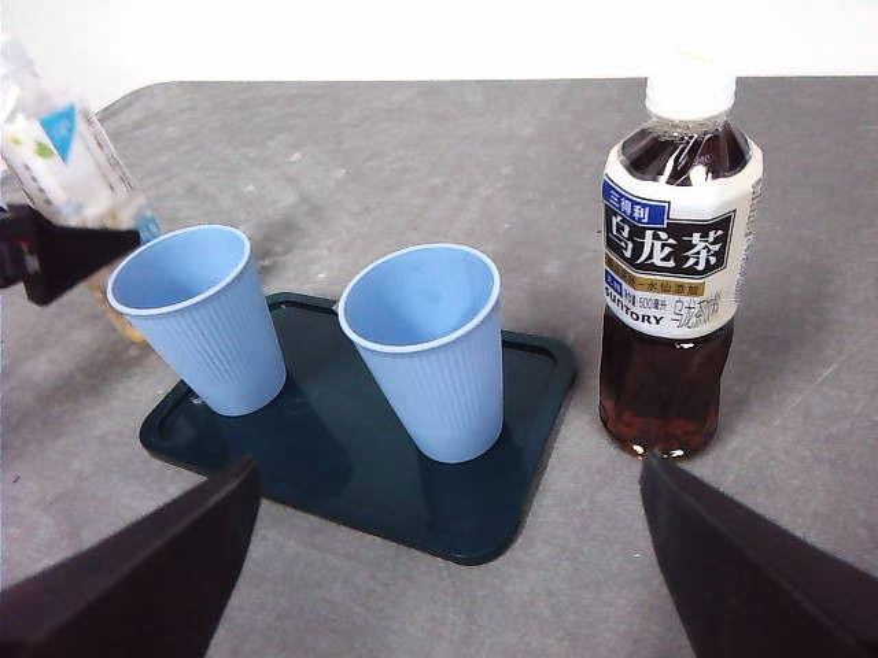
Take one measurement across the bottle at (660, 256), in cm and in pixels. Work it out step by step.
Real size ≈ 5.5 cm
Opposite edges: (606, 246), (744, 272)
Size in the image = √((744 - 606)² + (272 - 246)²) = 140 px
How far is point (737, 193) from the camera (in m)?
0.221
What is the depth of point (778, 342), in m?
0.380
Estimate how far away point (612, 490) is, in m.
0.331
